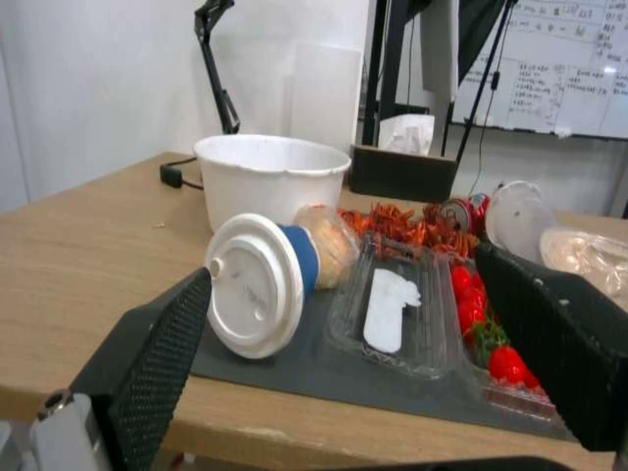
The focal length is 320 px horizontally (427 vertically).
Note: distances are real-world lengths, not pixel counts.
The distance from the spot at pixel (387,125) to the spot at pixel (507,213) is thirty-three centimetres.
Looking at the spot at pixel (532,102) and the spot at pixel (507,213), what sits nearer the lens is the spot at pixel (507,213).
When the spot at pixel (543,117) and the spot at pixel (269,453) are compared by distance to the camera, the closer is the spot at pixel (269,453).
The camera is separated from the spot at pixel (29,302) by twenty-eight centimetres.
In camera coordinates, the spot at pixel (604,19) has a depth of two hundred nineteen centimetres.
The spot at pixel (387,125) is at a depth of seventy-three centimetres.
